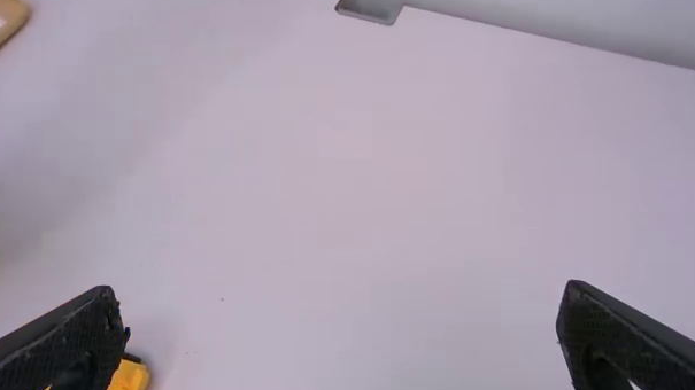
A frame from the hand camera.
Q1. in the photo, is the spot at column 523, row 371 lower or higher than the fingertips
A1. lower

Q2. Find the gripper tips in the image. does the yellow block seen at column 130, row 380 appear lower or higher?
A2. lower

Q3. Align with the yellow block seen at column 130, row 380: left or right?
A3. left

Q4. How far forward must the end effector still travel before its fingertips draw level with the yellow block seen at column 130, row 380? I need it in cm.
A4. 11.4 cm

